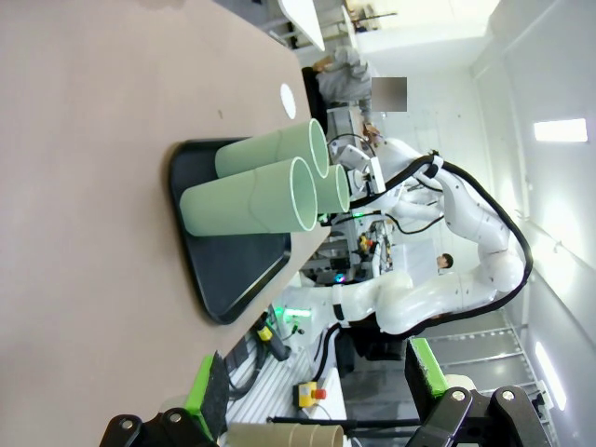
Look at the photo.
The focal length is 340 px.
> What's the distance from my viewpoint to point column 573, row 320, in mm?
Approx. 2437 mm
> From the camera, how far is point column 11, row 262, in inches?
Approx. 7.8 in
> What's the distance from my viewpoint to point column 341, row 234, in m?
Approx. 2.454 m
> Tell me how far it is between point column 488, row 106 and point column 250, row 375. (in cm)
Approx. 497.8 cm
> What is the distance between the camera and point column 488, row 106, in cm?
Approx. 420.5 cm
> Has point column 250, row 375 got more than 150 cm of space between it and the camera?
No
